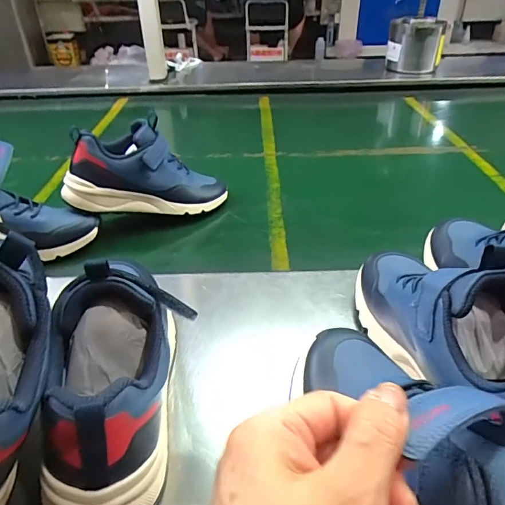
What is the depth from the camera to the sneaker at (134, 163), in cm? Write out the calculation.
Opposite edges: (61, 189), (227, 193)
Actual size parallel to the image plane ≈ 21.4 cm
Size in the image = √((227 - 61)² + (193 - 189)²) = 166 px
Focal length ≈ 430 px
Depth = focal length × actual size / size in the image = 430 × 21.4 / 166 = 55.4 cm
